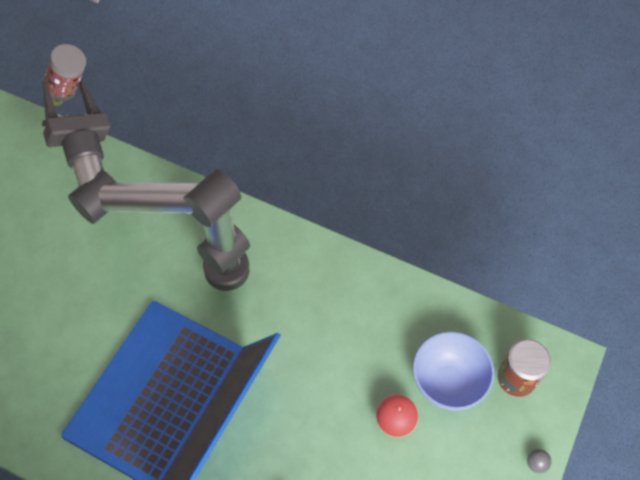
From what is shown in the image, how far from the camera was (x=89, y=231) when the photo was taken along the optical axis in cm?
183.0

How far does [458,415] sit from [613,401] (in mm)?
915

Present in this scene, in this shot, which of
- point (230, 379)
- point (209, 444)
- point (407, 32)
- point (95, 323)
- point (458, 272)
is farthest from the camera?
point (407, 32)

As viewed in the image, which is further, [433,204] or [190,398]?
[433,204]

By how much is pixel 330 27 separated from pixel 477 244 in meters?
0.876

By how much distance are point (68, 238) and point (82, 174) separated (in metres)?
0.237

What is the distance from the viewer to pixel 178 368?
5.557 ft

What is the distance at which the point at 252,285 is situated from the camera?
5.861ft

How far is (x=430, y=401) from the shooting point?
1.641 meters

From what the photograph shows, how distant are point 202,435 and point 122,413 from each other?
0.621ft

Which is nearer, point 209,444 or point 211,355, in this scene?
point 209,444

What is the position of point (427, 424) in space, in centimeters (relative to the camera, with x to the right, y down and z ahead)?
(19.4, 33.3, 167.1)

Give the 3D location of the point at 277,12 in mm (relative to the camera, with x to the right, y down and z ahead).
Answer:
(-137, -734, 2991)

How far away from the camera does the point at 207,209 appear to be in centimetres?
152.1

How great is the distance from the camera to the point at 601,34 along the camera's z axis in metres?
2.986

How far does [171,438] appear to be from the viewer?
5.363 feet

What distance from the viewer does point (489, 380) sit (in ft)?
5.462
